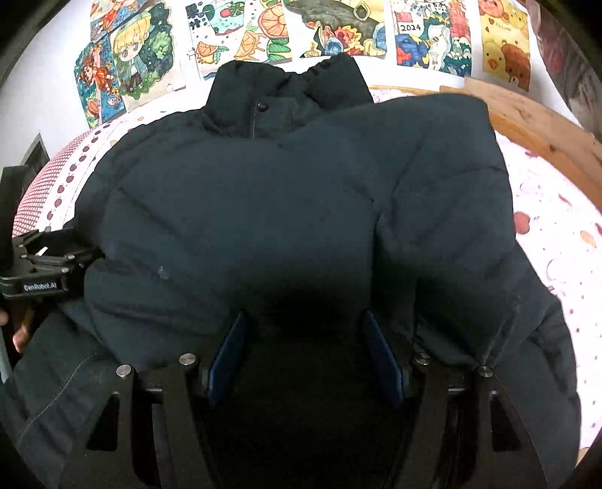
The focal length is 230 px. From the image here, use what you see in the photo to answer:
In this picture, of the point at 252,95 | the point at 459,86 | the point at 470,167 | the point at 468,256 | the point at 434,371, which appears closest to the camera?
the point at 434,371

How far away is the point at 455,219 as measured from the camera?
4.29 inches

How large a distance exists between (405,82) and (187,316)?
699mm

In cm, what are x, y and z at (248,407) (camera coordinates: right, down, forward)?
(-2.1, 5.9, 7.4)

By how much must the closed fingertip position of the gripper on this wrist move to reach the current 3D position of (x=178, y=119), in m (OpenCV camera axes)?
(-0.197, -0.251, 0.153)

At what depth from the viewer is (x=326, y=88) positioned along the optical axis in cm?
24.1

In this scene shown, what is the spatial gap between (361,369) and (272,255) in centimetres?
7.5

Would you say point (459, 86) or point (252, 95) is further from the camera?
point (459, 86)

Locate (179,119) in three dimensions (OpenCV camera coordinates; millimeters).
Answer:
(-193, -215, 283)

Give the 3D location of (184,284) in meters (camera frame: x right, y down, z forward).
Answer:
(-0.070, 0.017, 0.125)

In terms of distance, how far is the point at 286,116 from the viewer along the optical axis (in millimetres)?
268

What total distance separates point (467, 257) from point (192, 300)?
0.151m

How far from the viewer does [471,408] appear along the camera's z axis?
5.0cm

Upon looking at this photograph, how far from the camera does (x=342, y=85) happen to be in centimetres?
22.6

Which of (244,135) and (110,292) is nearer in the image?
(110,292)

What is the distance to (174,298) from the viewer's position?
119mm

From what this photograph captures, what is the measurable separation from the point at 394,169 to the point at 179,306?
16.4 centimetres

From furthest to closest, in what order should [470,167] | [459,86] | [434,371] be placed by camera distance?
[459,86], [470,167], [434,371]

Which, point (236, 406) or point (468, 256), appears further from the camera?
point (468, 256)

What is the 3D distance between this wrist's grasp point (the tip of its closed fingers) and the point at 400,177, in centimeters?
11.2

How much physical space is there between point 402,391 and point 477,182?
0.128 metres

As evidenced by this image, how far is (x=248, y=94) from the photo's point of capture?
0.853ft

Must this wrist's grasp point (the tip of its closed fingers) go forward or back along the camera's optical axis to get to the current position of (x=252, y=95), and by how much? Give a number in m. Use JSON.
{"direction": "forward", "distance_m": 0.132}

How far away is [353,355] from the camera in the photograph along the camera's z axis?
0.105 meters

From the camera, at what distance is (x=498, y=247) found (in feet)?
0.292

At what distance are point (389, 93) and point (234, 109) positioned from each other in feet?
0.893

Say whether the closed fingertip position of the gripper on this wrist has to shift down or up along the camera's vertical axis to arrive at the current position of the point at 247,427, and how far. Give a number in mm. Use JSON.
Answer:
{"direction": "down", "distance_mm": 25}
